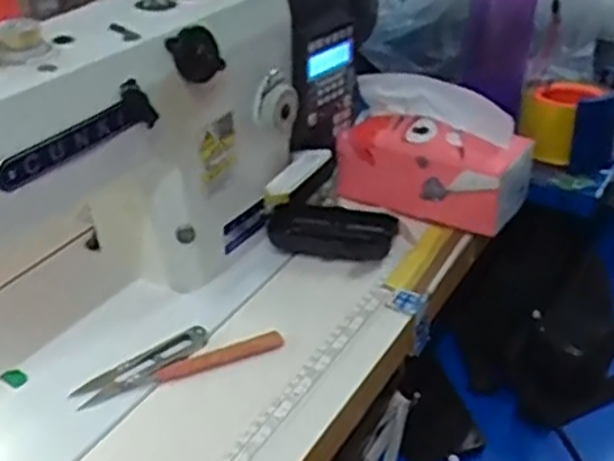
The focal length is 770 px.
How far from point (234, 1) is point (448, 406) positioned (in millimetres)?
406

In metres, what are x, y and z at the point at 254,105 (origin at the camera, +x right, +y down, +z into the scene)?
(-0.042, -0.099, 0.611)

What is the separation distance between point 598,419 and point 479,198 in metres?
0.262

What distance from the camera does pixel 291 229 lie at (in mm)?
682

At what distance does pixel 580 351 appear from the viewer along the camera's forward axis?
74.2 centimetres

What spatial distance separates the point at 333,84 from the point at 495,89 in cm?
30.5

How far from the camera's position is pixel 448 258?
0.720 meters

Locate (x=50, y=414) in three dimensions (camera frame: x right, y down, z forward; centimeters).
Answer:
(-17.3, 12.4, 52.3)

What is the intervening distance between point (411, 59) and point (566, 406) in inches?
16.41

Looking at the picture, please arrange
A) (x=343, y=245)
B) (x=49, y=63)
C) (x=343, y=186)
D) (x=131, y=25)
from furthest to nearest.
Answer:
(x=343, y=186) → (x=343, y=245) → (x=131, y=25) → (x=49, y=63)

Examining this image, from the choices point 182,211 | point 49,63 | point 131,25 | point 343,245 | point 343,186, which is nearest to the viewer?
point 49,63

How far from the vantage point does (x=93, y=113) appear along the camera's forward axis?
1.560 feet

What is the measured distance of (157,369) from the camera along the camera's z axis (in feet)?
1.824

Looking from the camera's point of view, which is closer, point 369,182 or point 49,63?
point 49,63

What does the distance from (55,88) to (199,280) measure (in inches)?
8.57

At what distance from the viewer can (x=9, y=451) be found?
0.496 metres

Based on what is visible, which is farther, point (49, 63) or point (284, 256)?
point (284, 256)

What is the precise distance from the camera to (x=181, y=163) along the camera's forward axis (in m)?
0.558

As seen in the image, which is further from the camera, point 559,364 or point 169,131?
point 559,364

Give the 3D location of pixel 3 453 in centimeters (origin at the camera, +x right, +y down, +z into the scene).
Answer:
(-19.3, 14.2, 49.4)

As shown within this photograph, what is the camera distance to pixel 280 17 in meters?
0.607

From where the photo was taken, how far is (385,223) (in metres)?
0.673

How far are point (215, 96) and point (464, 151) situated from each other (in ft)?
0.752
